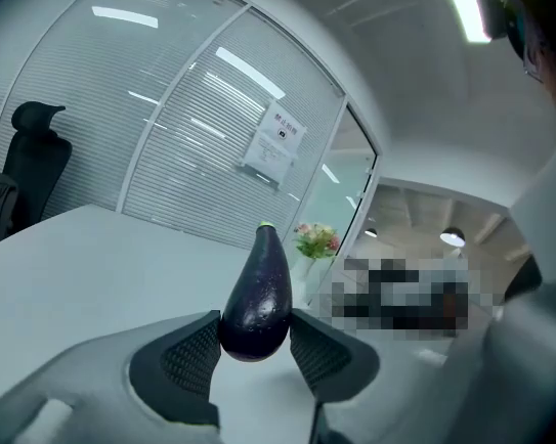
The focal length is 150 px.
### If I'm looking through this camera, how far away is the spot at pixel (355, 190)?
1.797 m.

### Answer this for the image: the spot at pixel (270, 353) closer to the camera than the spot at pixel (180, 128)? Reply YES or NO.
YES.

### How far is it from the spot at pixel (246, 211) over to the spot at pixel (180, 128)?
0.627 m.

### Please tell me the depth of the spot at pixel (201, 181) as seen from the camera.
0.802 m.

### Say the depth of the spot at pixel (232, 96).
0.777 m.

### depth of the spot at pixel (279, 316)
0.089 m.

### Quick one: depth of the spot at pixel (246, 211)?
1.001 m.

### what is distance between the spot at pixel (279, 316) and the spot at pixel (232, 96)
1.103 m.

